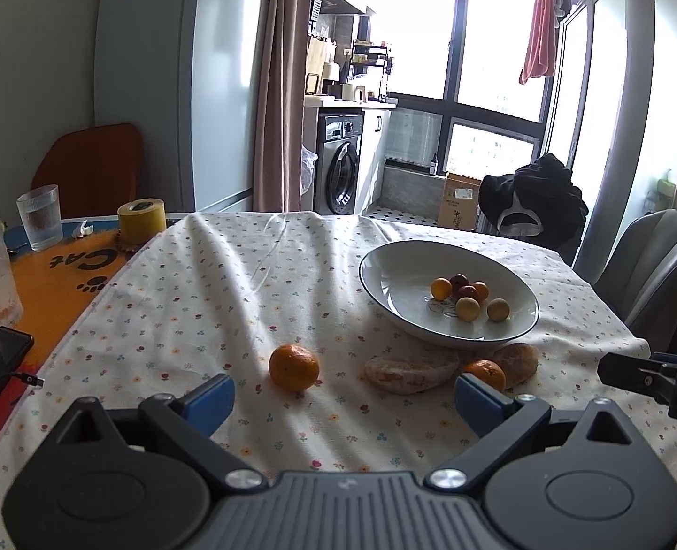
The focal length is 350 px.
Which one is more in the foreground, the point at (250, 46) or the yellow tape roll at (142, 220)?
The yellow tape roll at (142, 220).
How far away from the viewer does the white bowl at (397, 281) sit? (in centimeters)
About 41 cm.
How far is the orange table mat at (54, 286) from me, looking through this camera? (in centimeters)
About 36 cm.
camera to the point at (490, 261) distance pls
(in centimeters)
About 43 cm.
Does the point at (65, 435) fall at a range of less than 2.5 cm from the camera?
No.
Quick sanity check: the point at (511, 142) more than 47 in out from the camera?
Yes.
